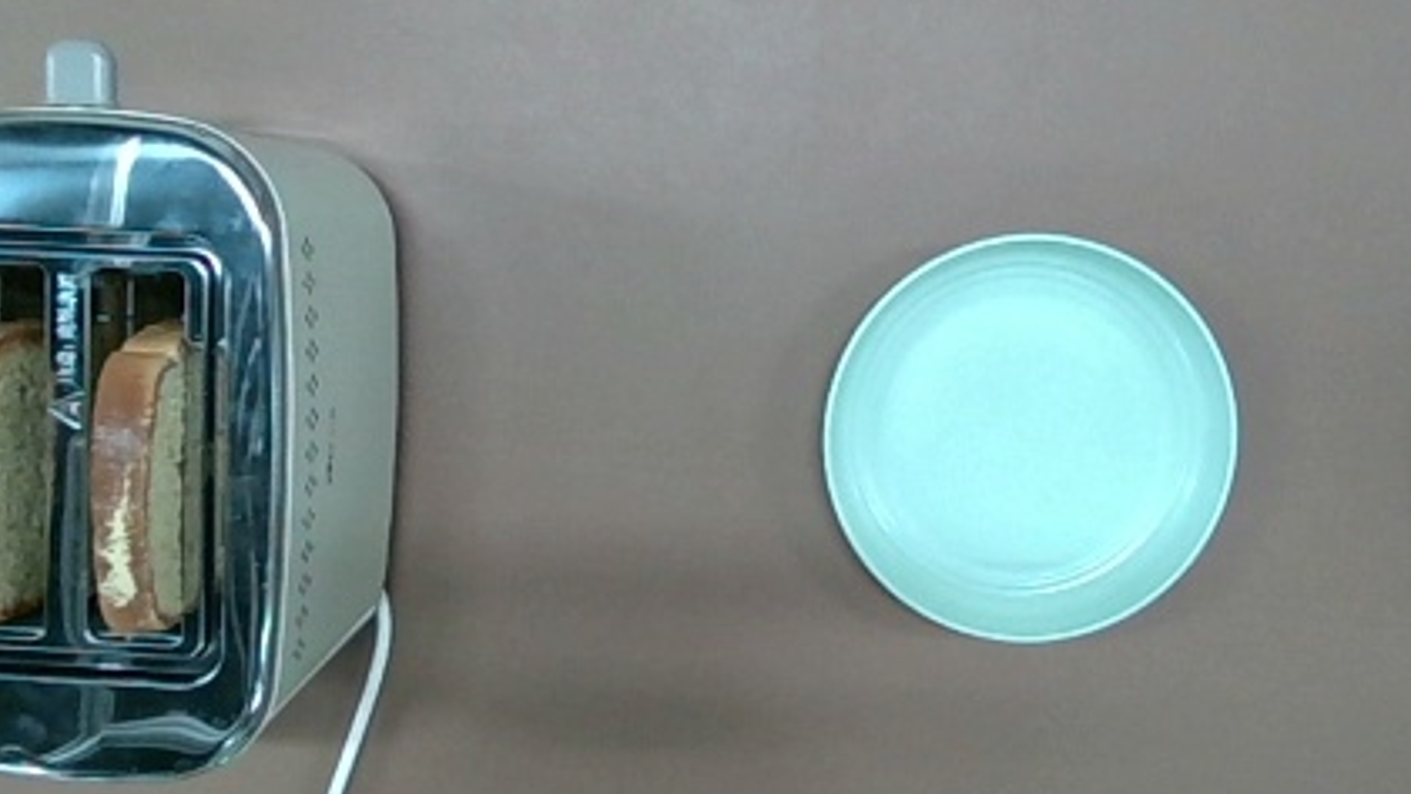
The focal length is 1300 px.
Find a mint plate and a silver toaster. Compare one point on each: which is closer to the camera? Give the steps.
Mint plate: pixel (1027, 437), depth ≈ 64.0 cm
Silver toaster: pixel (326, 430), depth ≈ 52.5 cm
Depths: 52.5 < 64.0
Answer: silver toaster
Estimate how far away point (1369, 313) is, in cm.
63.6
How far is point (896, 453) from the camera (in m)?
0.642
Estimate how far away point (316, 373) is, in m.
0.513
